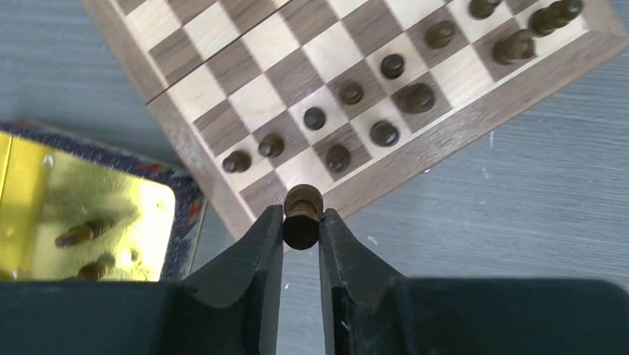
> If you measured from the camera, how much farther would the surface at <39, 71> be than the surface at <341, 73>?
Along the depth axis, the surface at <39, 71> lies beyond the surface at <341, 73> by 45 millimeters.
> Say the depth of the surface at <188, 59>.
From the viewpoint of this photo, the surface at <188, 59> is 273 millimeters away.
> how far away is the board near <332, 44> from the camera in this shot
From where the picture was taken, the board near <332, 44> is about 263 millimeters away.
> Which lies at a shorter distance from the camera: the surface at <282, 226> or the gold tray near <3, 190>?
In the depth comparison of the surface at <282, 226> and the gold tray near <3, 190>, the closer one is the surface at <282, 226>.
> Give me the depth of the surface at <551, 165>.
The surface at <551, 165> lies at roughly 285 millimeters from the camera.
